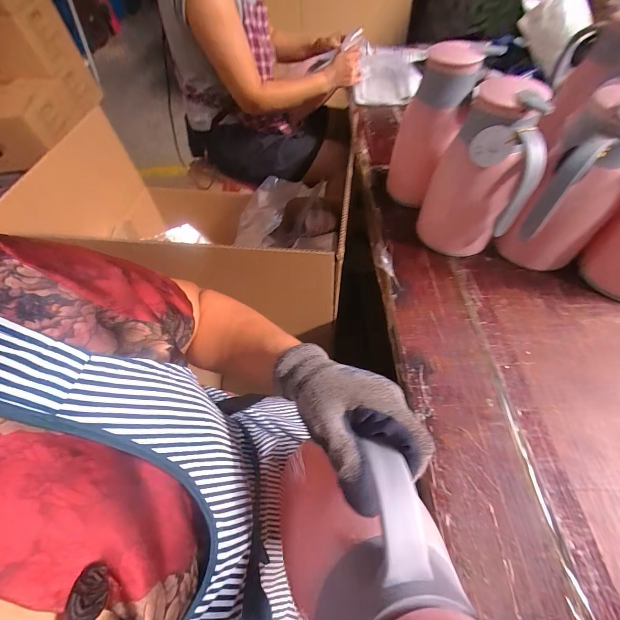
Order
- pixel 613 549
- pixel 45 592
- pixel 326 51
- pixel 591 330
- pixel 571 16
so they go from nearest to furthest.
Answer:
pixel 45 592
pixel 613 549
pixel 591 330
pixel 571 16
pixel 326 51

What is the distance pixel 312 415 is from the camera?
0.745 feet

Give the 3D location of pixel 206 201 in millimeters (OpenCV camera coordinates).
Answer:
(-365, -383, 1082)

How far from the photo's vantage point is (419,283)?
55.1cm

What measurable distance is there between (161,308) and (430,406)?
14.63 inches

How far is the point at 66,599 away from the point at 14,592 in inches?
0.98

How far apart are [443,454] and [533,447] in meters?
0.116

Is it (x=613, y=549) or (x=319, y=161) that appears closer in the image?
(x=613, y=549)

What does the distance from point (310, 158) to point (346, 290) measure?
668 mm

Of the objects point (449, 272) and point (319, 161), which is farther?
point (319, 161)

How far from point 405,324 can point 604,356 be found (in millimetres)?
288

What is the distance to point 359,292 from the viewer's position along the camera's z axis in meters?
1.516

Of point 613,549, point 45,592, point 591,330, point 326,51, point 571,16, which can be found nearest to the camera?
point 45,592

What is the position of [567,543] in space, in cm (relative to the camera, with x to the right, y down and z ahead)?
(28.7, 26.1, 34.2)

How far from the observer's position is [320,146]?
3.379 feet

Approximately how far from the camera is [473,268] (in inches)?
22.23

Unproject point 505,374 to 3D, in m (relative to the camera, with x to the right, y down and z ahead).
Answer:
(0.288, 0.096, 0.454)

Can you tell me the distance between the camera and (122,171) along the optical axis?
40.47 inches

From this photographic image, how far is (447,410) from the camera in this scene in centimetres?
43.1

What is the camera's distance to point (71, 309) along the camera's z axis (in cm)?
17.7

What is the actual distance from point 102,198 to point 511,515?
1424 mm

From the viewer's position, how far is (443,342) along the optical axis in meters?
0.491

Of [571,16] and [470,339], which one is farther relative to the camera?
[571,16]
